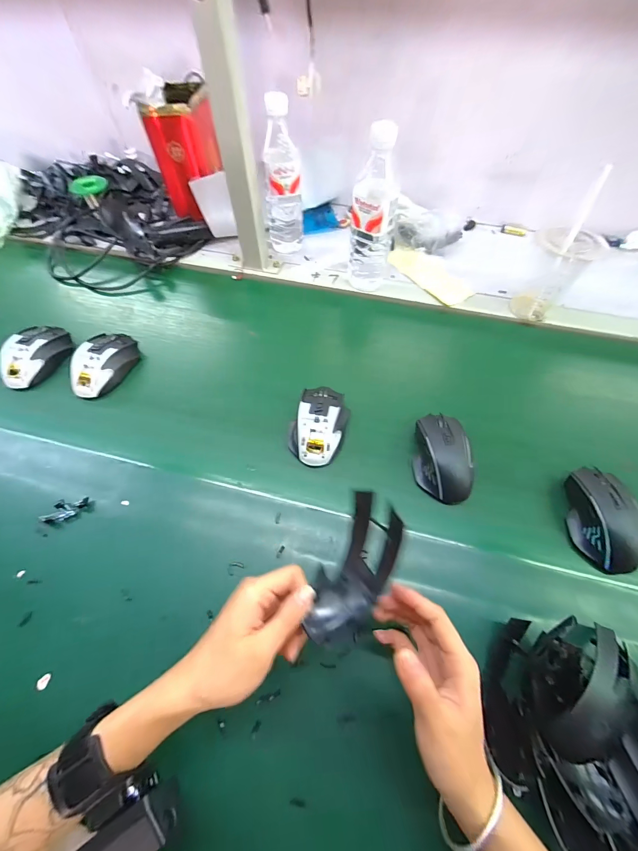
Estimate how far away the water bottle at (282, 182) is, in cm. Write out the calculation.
Edges: (276, 92), (289, 254)
Real span ≈ 28.2 cm
Apparent span = √((289 - 276)² + (254 - 92)²) = 163 px
Focal length ≈ 340 px
Depth = focal length · real span / apparent span = 340 · 28.2 / 163 = 58.8 cm
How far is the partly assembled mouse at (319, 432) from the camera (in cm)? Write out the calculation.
Edges: (330, 388), (308, 467)
Real span ≈ 10.9 cm
Apparent span = √((330 - 308)² + (467 - 388)²) = 82 px
Depth = focal length · real span / apparent span = 340 · 10.9 / 82 = 45.2 cm
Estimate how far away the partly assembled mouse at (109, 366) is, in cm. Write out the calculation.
Edges: (70, 359), (140, 359)
Real span ≈ 10.5 cm
Apparent span = 140 - 70 = 70 px
Depth = focal length · real span / apparent span = 340 · 10.5 / 70 = 51.0 cm
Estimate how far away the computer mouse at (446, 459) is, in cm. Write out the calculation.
Edges: (442, 414), (442, 503)
Real span ≈ 11.3 cm
Apparent span = 503 - 414 = 89 px
Depth = focal length · real span / apparent span = 340 · 11.3 / 89 = 43.2 cm
